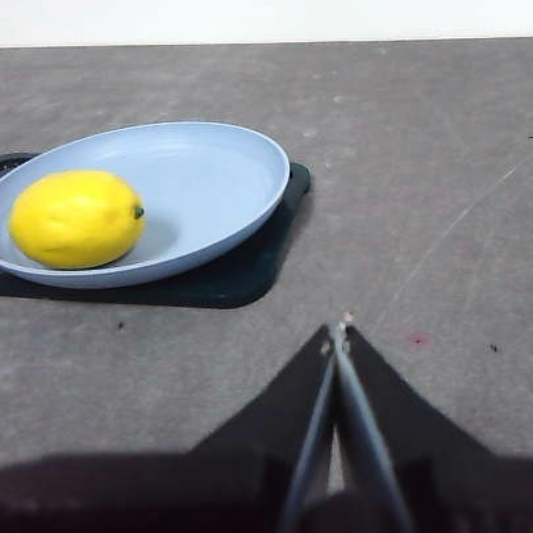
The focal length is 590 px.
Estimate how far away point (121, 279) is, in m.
0.323
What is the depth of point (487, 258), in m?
0.356
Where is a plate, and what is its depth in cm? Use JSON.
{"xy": [211, 180], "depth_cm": 42.6}
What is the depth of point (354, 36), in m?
0.745
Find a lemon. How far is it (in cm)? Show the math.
Pixel: (76, 220)
Edge pixels: (70, 172), (81, 267)
Apparent size = √((81 − 70)² + (267 − 172)²) = 96 px
Physical size ≈ 5.5 cm
Distance from the camera = focal length × physical size ÷ apparent size = 590 × 5.5 ÷ 96 = 33.8 cm
